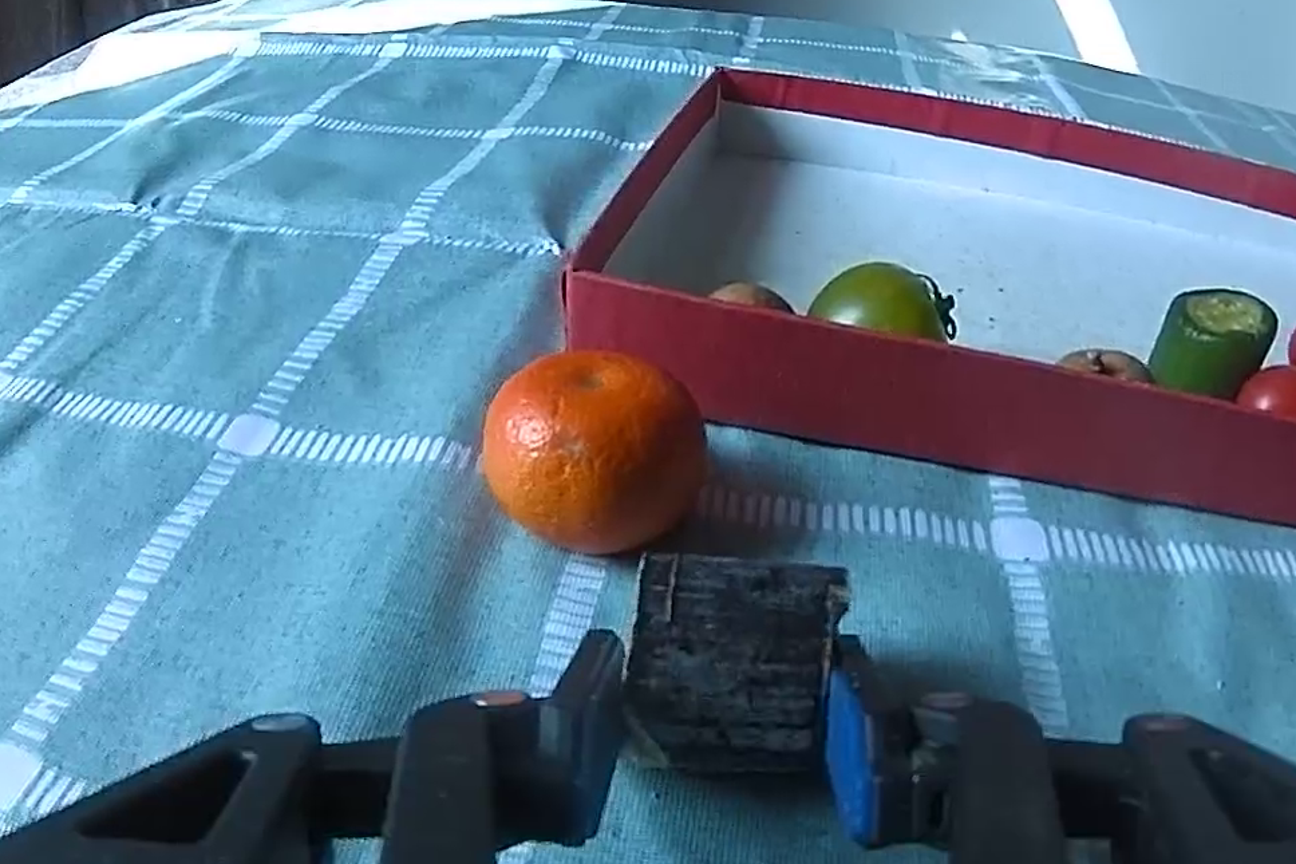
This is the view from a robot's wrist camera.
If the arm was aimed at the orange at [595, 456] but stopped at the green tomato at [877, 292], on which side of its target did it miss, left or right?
right
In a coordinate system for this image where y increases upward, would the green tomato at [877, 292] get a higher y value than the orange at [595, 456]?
yes
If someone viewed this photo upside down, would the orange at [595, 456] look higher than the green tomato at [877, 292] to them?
yes
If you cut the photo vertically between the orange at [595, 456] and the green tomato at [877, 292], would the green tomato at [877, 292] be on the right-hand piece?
yes
